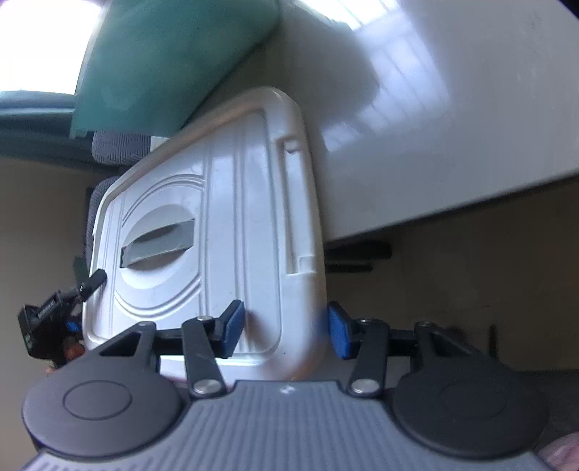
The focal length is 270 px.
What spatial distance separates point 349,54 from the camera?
134 mm

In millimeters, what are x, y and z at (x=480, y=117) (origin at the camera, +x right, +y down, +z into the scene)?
(82, -51, 81)

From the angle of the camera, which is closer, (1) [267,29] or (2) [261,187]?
(2) [261,187]

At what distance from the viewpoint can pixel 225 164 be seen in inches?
6.83

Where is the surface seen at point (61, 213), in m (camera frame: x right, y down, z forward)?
(-1.220, -0.140, 1.089)

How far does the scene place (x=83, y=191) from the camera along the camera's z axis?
1164 mm

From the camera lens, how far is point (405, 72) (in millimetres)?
108

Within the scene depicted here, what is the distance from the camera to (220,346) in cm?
9.2

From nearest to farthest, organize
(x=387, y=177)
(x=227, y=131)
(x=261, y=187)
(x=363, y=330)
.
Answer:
(x=363, y=330) < (x=387, y=177) < (x=261, y=187) < (x=227, y=131)

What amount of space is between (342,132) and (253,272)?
91 millimetres

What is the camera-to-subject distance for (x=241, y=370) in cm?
12.5

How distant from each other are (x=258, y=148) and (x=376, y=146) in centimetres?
7.2

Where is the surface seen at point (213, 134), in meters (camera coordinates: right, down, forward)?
(-0.053, -0.079, 0.189)

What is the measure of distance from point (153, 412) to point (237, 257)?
111mm

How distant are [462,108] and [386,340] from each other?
100mm

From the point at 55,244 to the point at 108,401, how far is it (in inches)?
62.67

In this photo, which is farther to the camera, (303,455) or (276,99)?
(276,99)

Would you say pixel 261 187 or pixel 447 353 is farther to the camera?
pixel 261 187

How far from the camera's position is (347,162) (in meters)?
0.134

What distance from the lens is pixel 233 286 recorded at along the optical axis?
0.486ft

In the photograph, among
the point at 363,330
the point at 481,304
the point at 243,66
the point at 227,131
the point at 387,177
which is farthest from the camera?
the point at 481,304

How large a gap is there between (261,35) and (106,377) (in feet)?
0.883

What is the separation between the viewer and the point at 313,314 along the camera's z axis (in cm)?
11.9
